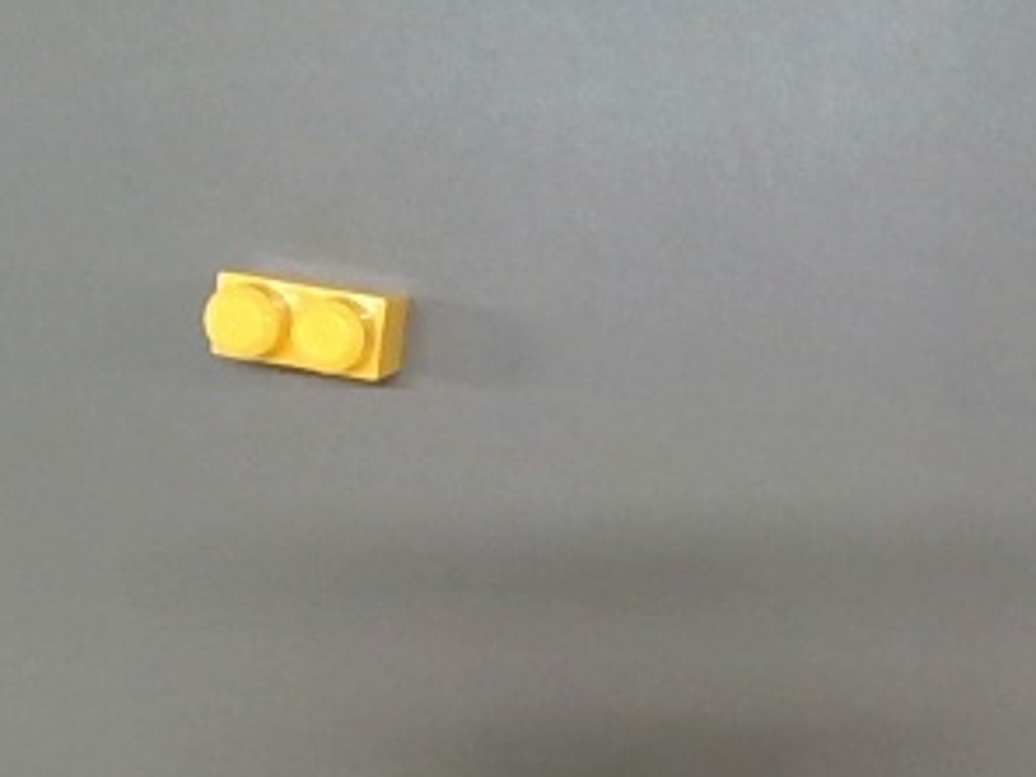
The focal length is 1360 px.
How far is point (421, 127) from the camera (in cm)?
52.2
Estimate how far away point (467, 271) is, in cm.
53.4
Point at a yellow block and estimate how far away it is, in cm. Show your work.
Location: (274, 323)
Edge pixels: (204, 312), (401, 341)
Span in the image = sqrt((401 - 204)^2 + (341 - 312)^2) = 199 px
Real span: about 7.1 cm
Distance from the camera = focal length * real span / span in the image = 1360 * 7.1 / 199 = 48.5 cm
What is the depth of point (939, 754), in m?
0.58
